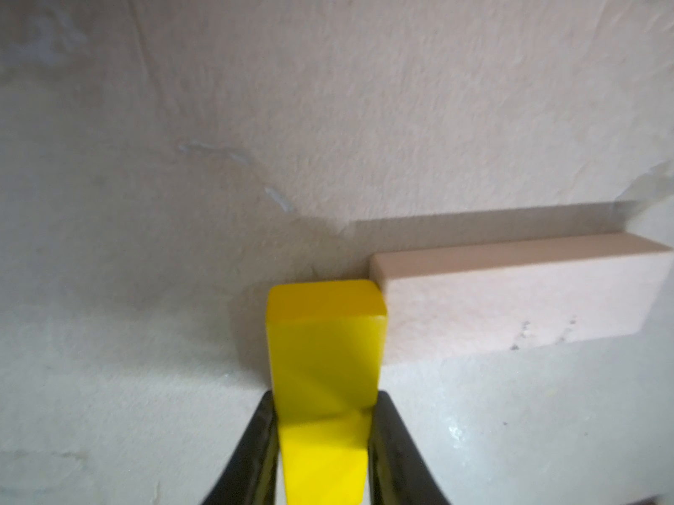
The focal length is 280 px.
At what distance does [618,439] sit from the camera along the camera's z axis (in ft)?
0.453

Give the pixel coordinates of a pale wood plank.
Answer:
[507,302]

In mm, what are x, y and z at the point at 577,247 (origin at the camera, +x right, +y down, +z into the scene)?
(72, -2, 86)

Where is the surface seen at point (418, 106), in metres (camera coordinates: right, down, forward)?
(0.020, -0.033, 0.068)

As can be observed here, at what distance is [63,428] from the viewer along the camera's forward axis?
9.5 cm

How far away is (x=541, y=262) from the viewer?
80 mm

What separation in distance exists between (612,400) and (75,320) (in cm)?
20.3

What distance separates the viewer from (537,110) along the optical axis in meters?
0.071

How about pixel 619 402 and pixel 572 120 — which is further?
pixel 619 402

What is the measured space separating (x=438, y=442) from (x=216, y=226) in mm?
119

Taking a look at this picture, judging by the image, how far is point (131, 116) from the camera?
63mm

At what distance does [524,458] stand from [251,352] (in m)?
0.136

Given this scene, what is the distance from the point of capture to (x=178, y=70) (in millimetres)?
60

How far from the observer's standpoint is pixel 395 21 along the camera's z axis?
0.061 meters

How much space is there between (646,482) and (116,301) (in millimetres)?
266

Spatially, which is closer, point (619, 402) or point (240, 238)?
point (240, 238)

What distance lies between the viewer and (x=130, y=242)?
7.3cm
